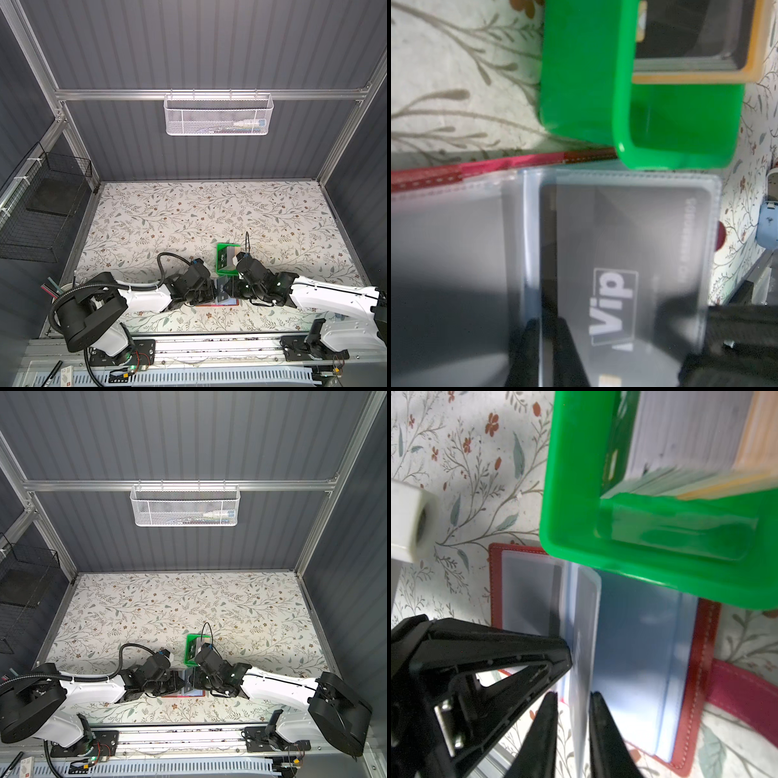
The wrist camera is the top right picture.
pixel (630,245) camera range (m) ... 0.090
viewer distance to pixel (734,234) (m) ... 0.325
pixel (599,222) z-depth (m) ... 0.089
